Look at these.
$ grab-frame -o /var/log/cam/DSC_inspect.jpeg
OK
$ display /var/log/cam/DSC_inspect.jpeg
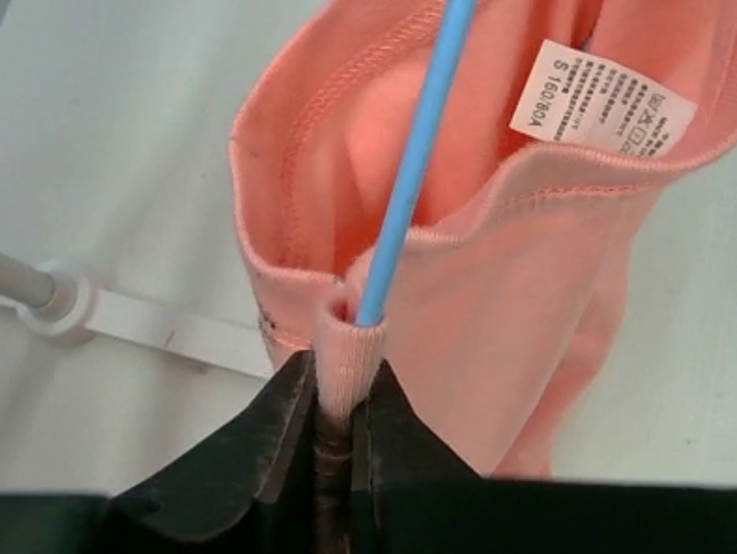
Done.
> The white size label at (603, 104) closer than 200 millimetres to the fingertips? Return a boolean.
True
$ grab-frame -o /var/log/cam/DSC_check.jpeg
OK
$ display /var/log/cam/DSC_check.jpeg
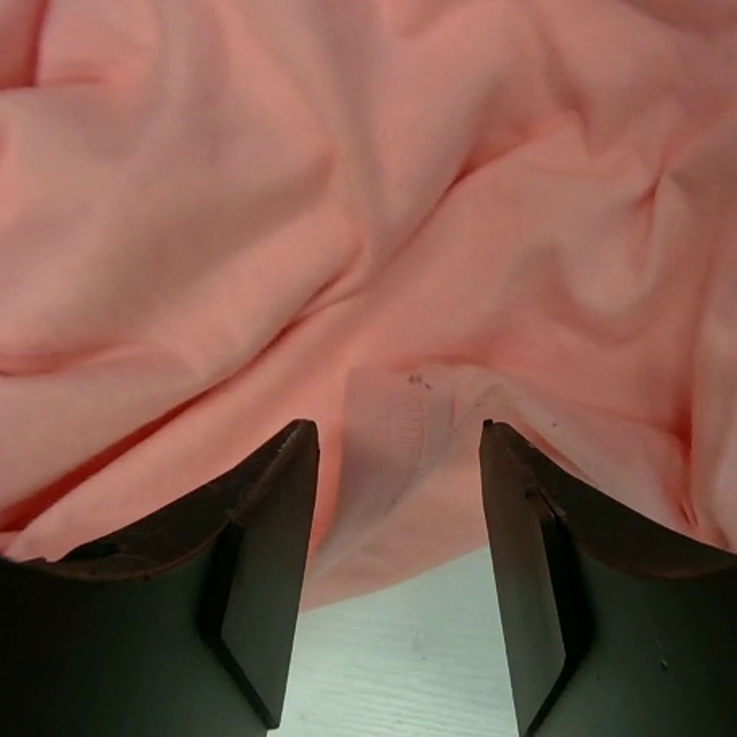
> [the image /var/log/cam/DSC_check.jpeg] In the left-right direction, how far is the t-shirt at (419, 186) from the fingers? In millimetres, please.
5 millimetres right
